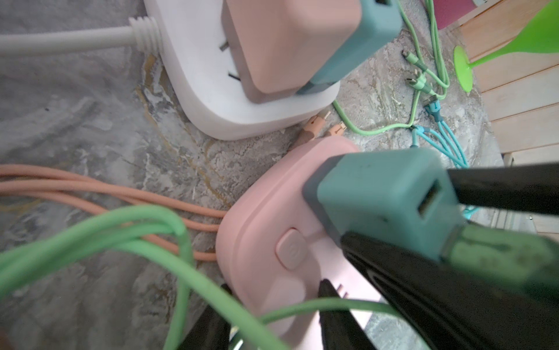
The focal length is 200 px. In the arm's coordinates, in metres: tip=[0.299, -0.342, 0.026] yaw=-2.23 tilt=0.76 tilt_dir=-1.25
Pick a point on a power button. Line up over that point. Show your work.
Power button: pixel (292, 248)
Spot straight below the gripper: (272, 292)
Gap right in the picture ≈ 0.003 m
Gap up in the picture ≈ 0.020 m
Picture right, in the arm's axes = (cos(yaw), sin(yaw)) = (cos(-2.23), sin(-2.23)) = (-0.612, -0.790)
Picture up, in the arm's axes = (-sin(yaw), cos(yaw)) = (0.790, -0.612)
Move = gap right × picture right + gap up × picture up = 0.003 × (-0.612, -0.790) + 0.020 × (0.790, -0.612) = (0.014, -0.015) m
Goal = tip + move = (0.299, -0.342) + (0.014, -0.015) = (0.313, -0.357) m
Length of the move = √(0.014² + (-0.015)²) = 0.021 m
Lined up to begin with (within 0.02 m)? 0.021 ≥ 0.02, so no
